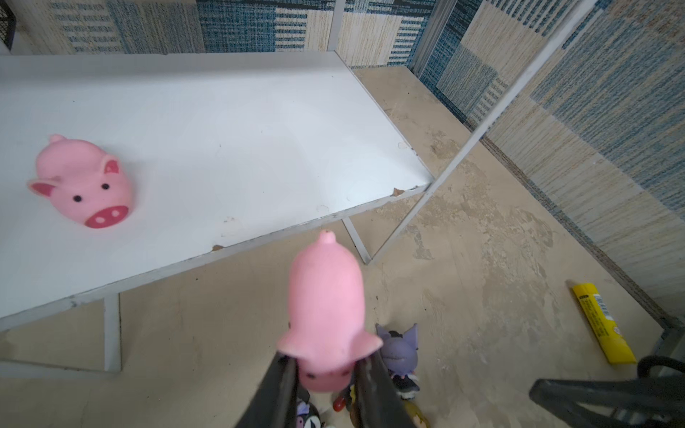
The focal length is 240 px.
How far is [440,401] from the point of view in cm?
27.5

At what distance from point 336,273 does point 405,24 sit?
730 millimetres

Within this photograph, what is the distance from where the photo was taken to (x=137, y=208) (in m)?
0.131

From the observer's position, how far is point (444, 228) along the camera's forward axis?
1.335 feet

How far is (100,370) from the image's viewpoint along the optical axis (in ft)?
0.678

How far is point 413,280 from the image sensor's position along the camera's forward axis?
0.342 meters

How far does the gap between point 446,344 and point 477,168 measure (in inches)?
13.86

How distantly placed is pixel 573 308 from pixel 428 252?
231 mm

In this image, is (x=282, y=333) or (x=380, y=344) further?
(x=282, y=333)

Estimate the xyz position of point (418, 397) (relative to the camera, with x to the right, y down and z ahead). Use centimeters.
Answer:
(8.0, 18.3, 27.1)

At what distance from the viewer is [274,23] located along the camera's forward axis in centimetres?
47.4

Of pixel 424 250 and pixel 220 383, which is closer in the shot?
pixel 220 383

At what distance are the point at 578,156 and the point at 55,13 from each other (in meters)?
0.904

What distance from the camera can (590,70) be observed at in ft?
1.443

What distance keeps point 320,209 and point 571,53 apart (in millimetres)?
584

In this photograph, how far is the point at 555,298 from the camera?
15.41 inches

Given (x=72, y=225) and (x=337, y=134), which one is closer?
(x=72, y=225)

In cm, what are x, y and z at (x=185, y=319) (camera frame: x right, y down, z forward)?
(-16.5, 10.4, 24.8)

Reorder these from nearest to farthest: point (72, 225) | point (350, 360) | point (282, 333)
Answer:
point (350, 360) < point (72, 225) < point (282, 333)

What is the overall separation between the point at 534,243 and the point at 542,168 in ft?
0.637

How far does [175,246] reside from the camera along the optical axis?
0.415 feet

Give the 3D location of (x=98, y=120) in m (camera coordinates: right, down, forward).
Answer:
(-0.167, -0.060, 0.153)

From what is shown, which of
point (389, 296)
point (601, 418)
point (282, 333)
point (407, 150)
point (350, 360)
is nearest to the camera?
point (350, 360)
